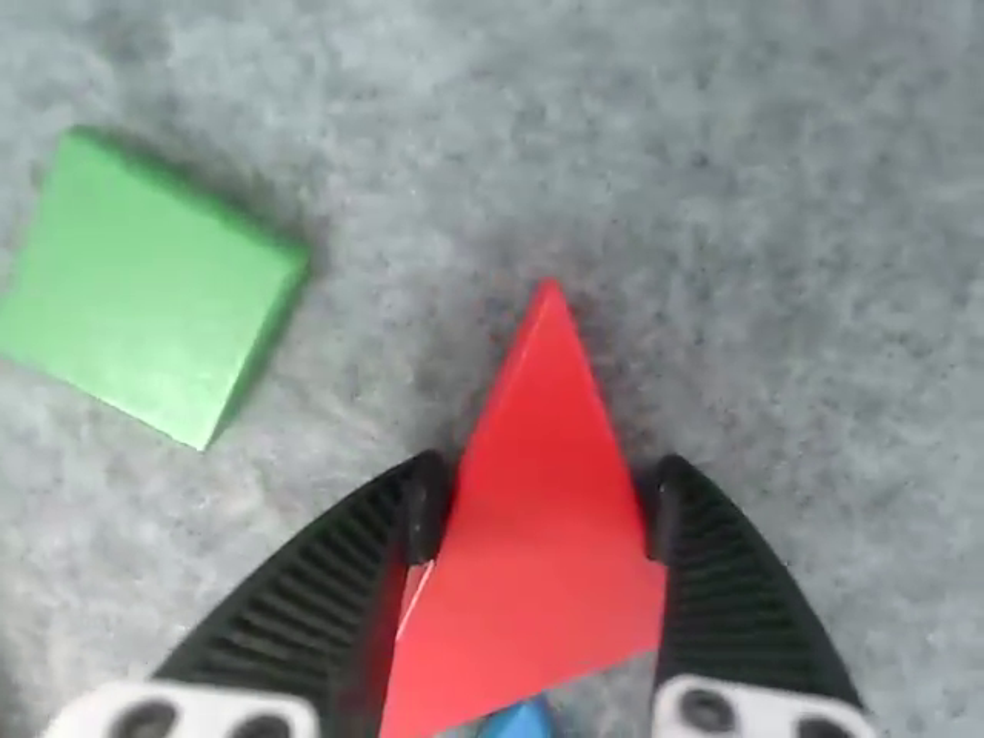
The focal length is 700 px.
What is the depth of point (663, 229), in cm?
10.8
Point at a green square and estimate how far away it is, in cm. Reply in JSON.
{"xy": [146, 289], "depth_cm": 10.1}
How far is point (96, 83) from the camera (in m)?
0.101
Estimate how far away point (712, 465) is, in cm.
12.2
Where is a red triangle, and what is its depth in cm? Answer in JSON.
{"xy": [538, 521], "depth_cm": 11.5}
